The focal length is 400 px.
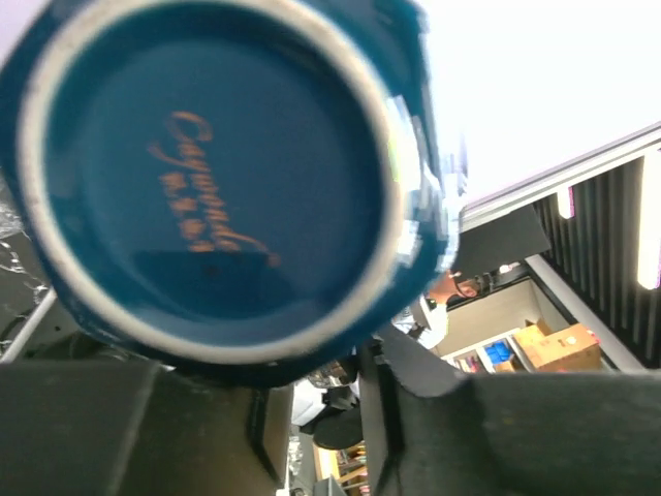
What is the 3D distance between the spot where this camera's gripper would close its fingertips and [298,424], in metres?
0.351

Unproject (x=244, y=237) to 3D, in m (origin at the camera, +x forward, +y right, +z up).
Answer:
(0.076, -0.017, 0.003)

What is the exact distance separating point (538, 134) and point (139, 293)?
0.729 m

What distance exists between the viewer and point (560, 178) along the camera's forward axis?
0.692 meters

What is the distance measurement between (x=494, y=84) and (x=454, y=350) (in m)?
3.789

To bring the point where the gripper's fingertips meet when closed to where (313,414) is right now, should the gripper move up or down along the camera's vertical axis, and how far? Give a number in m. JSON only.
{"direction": "down", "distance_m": 0.160}

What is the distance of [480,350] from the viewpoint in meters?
3.911

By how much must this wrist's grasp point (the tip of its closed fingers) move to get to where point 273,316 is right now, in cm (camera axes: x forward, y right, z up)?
(-7.7, -0.9, 0.8)

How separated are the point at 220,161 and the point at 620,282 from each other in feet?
13.394

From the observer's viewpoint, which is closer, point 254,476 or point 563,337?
point 254,476

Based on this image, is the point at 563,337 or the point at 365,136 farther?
the point at 563,337

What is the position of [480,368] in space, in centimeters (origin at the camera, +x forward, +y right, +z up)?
(380.8, 141.4, -110.7)

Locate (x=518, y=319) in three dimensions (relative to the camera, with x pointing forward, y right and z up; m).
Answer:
(4.011, 1.873, -0.681)

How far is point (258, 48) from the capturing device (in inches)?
2.74

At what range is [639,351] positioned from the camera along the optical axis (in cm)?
338.1

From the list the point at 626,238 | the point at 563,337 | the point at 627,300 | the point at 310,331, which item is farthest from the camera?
the point at 563,337

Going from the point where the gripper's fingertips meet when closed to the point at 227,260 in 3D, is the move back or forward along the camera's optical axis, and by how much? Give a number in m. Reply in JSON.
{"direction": "back", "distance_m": 0.073}

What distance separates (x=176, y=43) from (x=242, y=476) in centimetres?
7.3

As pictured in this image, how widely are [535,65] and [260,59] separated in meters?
0.666

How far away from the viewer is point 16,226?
450mm

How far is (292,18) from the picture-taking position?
0.219 ft

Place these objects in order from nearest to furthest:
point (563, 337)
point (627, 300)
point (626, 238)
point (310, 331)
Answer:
1. point (310, 331)
2. point (626, 238)
3. point (627, 300)
4. point (563, 337)

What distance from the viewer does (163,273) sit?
0.078 m

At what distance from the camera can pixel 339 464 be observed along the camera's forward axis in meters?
3.162

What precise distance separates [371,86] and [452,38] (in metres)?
0.588

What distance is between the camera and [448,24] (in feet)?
1.813

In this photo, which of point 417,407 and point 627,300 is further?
point 627,300
